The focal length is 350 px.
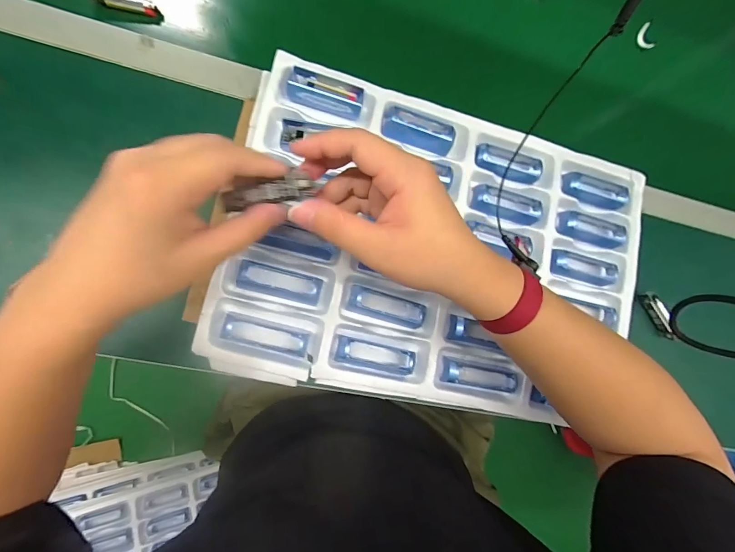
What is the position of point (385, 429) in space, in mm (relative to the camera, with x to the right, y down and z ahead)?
(21, 178, 413)

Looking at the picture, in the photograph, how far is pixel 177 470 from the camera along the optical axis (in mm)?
860

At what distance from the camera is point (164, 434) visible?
1.057 meters

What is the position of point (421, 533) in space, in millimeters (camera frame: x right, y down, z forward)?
(41, 196, 270)

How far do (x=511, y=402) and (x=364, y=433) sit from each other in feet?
0.541

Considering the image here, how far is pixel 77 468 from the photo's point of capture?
95.1cm

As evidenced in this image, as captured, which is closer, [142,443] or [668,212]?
[668,212]

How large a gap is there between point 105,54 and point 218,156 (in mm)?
311

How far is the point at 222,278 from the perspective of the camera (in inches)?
12.78

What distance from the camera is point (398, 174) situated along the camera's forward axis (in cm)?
21.6

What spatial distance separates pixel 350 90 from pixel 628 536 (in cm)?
45.1

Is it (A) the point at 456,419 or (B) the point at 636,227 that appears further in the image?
(A) the point at 456,419

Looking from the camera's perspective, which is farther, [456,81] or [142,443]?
[142,443]

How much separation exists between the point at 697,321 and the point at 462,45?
2.073ft

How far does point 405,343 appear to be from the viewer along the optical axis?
14.87 inches

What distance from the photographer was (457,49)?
594mm

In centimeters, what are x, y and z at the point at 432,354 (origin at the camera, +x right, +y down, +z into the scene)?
(6.7, 8.0, 36.3)

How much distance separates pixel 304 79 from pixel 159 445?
112.5 cm

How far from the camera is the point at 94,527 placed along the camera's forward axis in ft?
2.366

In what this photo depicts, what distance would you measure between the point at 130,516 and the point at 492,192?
37.83 inches

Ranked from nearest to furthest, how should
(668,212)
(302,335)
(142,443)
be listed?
1. (302,335)
2. (668,212)
3. (142,443)

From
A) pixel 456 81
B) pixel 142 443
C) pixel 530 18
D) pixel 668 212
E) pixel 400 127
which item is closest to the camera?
pixel 400 127

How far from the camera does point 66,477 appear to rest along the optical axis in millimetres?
939
